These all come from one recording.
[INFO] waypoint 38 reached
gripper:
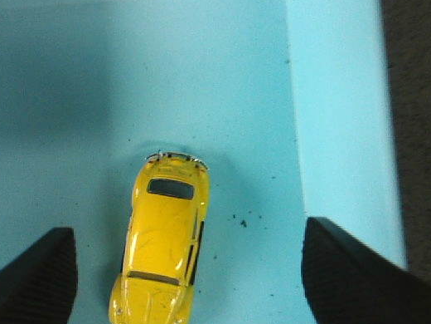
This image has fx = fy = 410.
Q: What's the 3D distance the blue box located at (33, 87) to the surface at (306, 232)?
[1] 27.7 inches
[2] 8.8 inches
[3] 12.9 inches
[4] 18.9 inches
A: [2] 8.8 inches
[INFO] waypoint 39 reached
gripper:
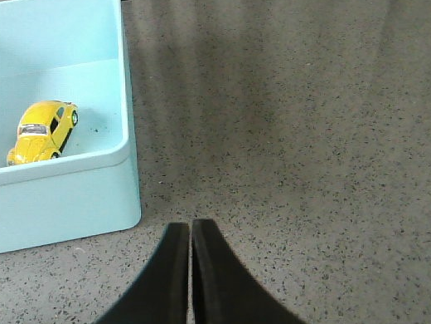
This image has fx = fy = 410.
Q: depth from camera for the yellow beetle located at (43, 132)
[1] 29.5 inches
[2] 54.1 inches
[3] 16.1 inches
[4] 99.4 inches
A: [3] 16.1 inches
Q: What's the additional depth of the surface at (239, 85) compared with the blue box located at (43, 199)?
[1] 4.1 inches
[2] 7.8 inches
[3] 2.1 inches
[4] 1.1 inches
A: [2] 7.8 inches
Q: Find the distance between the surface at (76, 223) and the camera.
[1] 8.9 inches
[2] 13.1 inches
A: [2] 13.1 inches
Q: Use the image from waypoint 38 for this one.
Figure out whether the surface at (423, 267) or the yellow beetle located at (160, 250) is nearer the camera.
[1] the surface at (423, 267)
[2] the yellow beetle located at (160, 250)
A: [2] the yellow beetle located at (160, 250)
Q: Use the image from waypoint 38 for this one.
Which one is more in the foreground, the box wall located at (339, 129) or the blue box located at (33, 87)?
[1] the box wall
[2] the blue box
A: [1] the box wall
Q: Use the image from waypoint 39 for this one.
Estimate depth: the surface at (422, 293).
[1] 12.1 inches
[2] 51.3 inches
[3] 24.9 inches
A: [1] 12.1 inches
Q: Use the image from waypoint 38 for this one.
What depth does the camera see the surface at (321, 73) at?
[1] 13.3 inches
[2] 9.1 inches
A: [2] 9.1 inches
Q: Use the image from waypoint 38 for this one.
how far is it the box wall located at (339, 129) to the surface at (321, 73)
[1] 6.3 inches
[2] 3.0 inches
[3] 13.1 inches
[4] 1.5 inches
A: [4] 1.5 inches
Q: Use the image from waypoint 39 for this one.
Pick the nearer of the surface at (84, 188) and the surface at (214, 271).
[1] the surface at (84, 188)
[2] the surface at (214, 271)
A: [2] the surface at (214, 271)
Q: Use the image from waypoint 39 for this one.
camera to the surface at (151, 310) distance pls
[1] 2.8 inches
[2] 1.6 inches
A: [1] 2.8 inches
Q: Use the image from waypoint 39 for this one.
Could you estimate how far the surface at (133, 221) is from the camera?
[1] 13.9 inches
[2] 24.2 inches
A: [1] 13.9 inches
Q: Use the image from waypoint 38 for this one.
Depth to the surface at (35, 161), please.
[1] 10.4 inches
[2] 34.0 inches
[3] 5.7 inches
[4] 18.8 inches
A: [1] 10.4 inches
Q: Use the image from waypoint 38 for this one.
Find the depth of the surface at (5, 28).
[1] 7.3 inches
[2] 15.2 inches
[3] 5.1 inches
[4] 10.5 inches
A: [4] 10.5 inches
